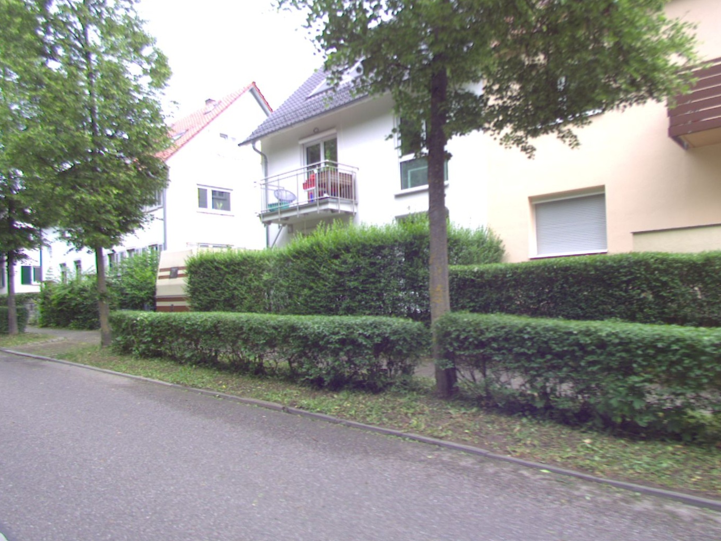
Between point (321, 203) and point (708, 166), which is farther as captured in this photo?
point (321, 203)

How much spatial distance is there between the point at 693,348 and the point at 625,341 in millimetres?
530

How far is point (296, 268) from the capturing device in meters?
13.0

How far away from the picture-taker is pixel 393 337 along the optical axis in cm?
614

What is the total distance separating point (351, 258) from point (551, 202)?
186 inches

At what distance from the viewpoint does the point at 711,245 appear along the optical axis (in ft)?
24.8

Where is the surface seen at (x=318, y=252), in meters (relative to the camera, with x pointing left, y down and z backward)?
(0.97, -0.40, -12.41)

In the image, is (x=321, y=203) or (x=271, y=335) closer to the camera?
(x=271, y=335)

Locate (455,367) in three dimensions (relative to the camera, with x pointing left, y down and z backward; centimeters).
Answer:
(-165, 163, -890)

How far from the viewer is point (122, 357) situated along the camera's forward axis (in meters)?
11.8

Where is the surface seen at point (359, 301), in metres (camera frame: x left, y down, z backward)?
(0.01, 0.66, -11.43)

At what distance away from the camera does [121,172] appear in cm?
1275

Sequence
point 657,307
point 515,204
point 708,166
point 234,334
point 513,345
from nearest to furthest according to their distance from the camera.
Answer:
1. point 513,345
2. point 657,307
3. point 234,334
4. point 708,166
5. point 515,204

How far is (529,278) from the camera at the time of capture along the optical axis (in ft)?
28.4

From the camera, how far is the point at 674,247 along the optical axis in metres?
7.95

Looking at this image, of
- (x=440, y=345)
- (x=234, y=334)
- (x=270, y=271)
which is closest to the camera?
(x=440, y=345)

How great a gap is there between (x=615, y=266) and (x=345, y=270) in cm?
585

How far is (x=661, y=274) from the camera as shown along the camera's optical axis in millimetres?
7177

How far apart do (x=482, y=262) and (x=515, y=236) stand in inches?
44.7

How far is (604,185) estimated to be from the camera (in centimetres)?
1073

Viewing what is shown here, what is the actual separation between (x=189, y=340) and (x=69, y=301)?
16.7 m

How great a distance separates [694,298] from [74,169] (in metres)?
12.4

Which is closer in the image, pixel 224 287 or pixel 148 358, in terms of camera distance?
pixel 148 358
